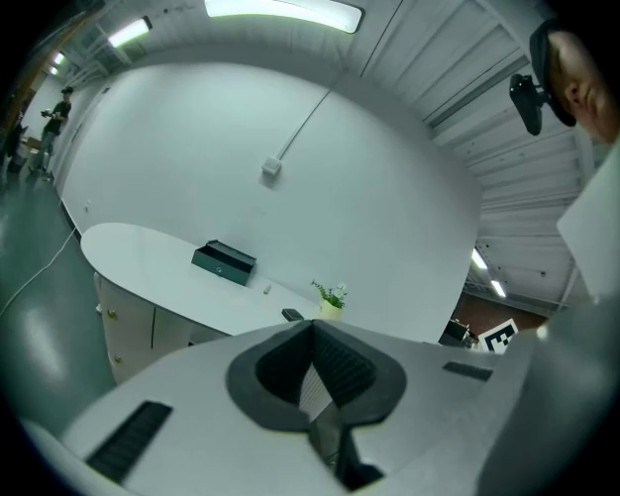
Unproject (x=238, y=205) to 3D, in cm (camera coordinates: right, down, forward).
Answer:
(-40.5, -24.2, 78.2)

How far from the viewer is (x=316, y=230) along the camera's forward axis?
2.802 ft

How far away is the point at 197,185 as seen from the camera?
0.738 m

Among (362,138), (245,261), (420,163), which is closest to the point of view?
(245,261)

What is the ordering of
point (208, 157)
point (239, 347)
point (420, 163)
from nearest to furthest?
point (239, 347) → point (208, 157) → point (420, 163)

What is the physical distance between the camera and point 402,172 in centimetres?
93.9

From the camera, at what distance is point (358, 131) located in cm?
87.7

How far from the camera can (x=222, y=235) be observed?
0.773 m

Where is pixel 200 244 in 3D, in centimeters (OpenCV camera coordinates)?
(-63.1, -2.4, 75.3)

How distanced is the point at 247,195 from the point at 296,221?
12.62 inches

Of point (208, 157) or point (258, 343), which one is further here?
point (208, 157)

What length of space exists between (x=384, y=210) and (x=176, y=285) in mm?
1107

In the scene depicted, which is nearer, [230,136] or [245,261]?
[245,261]

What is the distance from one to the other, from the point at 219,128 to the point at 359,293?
4.664 ft

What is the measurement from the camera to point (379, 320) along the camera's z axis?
94.6 centimetres

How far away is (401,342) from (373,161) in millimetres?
1119

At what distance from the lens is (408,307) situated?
98.6 cm

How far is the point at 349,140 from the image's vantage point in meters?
0.869

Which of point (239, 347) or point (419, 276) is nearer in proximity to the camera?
point (239, 347)

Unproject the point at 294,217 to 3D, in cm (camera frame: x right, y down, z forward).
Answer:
(-8.7, -17.4, 83.3)

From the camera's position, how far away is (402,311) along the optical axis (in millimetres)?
978

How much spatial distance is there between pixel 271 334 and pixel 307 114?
1212 millimetres

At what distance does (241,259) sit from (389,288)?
0.947 meters
